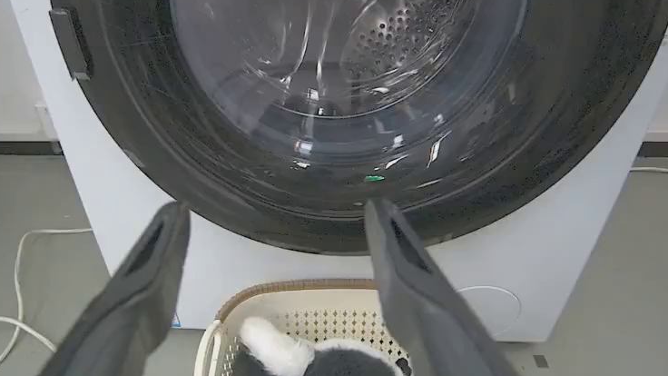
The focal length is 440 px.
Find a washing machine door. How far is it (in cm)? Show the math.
Location: (574, 99)
Opposite edges: (66, 63), (652, 63)
Apparent size = 652 - 66 = 586 px
Real size ~ 47.5 cm
Depth = focal length * real size / apparent size = 440 * 47.5 / 586 = 35.7 cm
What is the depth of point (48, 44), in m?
0.419
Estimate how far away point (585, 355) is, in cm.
62.8
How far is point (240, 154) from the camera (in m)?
0.458
